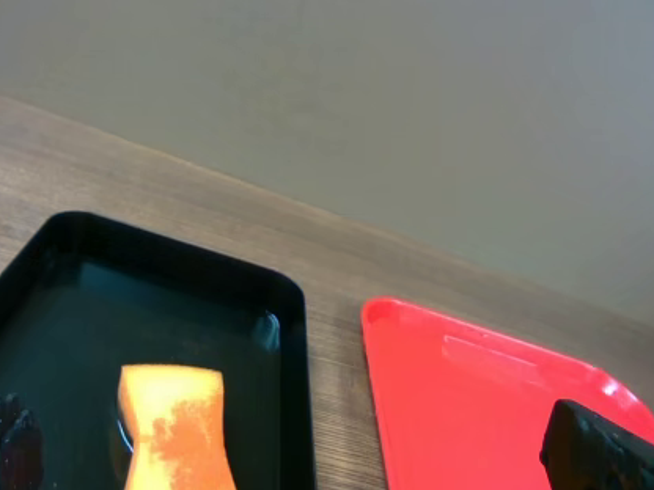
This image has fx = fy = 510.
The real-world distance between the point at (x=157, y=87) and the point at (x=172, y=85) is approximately 16 millimetres.
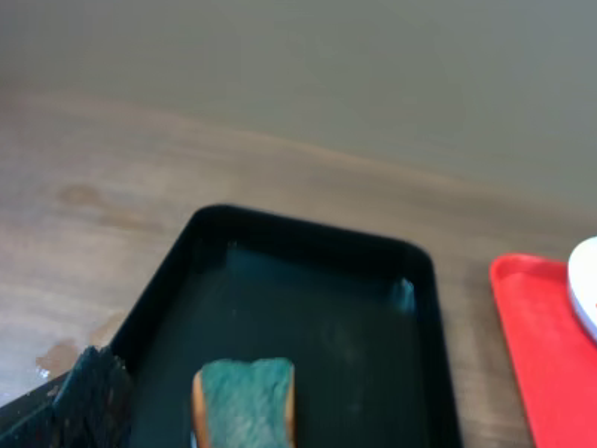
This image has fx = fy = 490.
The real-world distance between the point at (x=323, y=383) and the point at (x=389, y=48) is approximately 384 millimetres.
